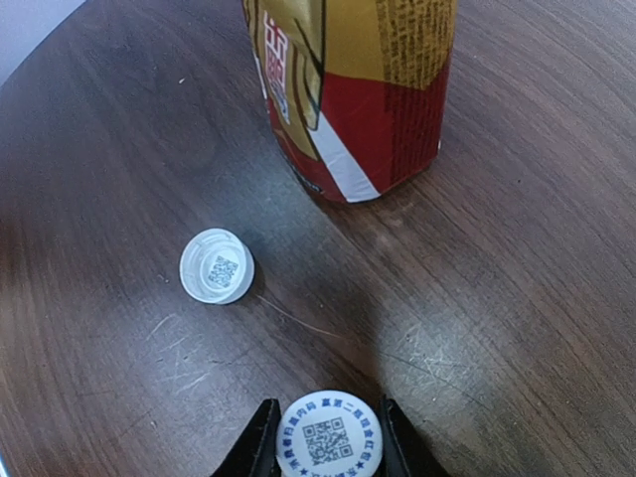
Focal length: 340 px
- side offset from the fingertips to the loose cap at (217, 265): Left by 1.8 inches
- the shiny printed label at (388, 119) depth along approach from fingertips: 1.2 inches
- Image vertical correction to aim the fingers at the loose cap at (217, 265): Up
- offset from gripper axis to the gold red can at (348, 30): Right by 0.1 inches and up by 4.0 inches
- remaining end effector advance to the loose cap at (217, 265): 2.2 inches
- range to the gripped cap at (328, 442) from gripper tips: 0.7 inches
